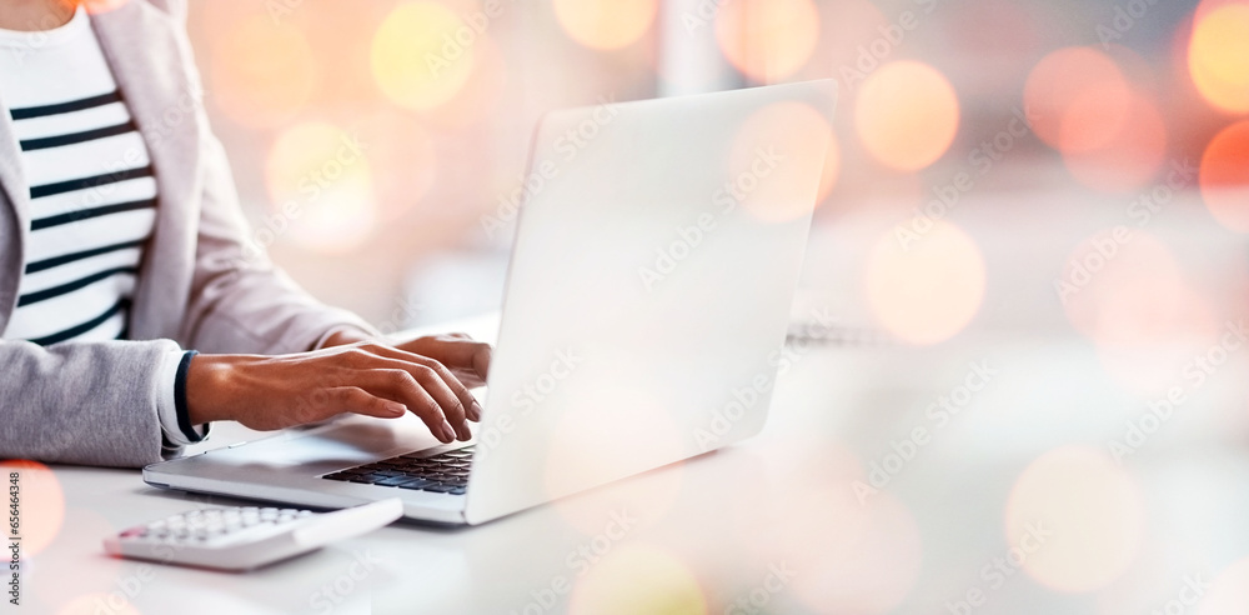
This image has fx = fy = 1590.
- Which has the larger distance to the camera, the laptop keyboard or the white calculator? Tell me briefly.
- The more distant is the laptop keyboard.
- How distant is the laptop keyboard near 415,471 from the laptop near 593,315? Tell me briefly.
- I get 146 mm.
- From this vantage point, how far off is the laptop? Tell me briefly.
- 872 mm or so.
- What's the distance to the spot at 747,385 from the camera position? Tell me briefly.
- 1037 mm.
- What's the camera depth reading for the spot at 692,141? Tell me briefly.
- Estimated at 890 mm.
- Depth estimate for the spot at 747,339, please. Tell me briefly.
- I'd say 1012 mm.
